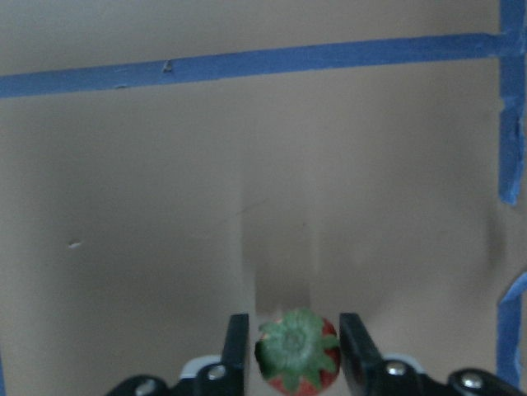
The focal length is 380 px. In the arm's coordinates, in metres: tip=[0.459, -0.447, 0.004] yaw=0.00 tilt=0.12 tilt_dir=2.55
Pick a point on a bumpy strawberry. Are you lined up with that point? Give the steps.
Bumpy strawberry: at (297, 352)
Spot straight below the gripper: (293, 337)
Error right in the picture ≈ 0.002 m
Error up in the picture ≈ 0.002 m
Picture right, in the arm's axes = (cos(yaw), sin(yaw)) = (cos(0.00), sin(0.00)) = (1.000, 0.000)
Picture up, in the arm's axes = (-sin(yaw), cos(yaw)) = (0.000, 1.000)
Move = error right * picture right + error up * picture up = 0.002 * (1.000, 0.000) + 0.002 * (0.000, 1.000) = (0.002, 0.002) m
Goal = tip + move = (0.459, -0.447) + (0.002, 0.002) = (0.461, -0.445) m
Length of the move = sqrt(0.002^2 + 0.002^2) = 0.003 m
Lined up (within 0.02 m)? 0.003 < 0.02, so yes
